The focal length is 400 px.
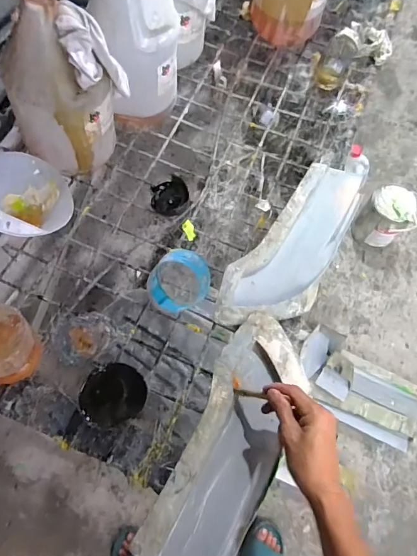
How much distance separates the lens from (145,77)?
2.243ft

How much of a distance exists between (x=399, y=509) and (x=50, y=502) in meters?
1.11

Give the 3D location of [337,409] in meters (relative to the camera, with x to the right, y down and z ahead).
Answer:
(0.428, 0.437, 1.321)

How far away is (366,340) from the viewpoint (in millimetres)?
1453

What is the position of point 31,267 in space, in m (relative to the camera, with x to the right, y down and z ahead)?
(-0.288, -0.016, 0.651)

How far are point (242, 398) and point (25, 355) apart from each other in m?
0.30

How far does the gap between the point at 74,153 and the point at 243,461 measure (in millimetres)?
545

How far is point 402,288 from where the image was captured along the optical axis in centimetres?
154.4

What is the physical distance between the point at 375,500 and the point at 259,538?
402 millimetres

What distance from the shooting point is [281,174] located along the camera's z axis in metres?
0.79

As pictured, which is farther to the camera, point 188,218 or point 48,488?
point 48,488

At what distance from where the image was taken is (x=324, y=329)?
1.41 m

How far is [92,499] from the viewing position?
1.26 meters

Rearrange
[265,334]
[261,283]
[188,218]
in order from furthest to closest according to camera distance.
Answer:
[188,218] → [261,283] → [265,334]

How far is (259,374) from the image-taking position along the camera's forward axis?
1.912 ft

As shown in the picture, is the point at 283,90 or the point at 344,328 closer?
the point at 283,90

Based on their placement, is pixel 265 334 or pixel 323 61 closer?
pixel 265 334

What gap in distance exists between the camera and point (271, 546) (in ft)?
3.93

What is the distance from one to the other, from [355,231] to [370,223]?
12.3 centimetres

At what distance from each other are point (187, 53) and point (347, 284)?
104.1cm

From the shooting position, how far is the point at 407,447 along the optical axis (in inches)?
51.76

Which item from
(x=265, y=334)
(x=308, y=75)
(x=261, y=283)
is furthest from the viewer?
(x=308, y=75)

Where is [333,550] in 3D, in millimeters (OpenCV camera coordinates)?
(119, 259, 379)
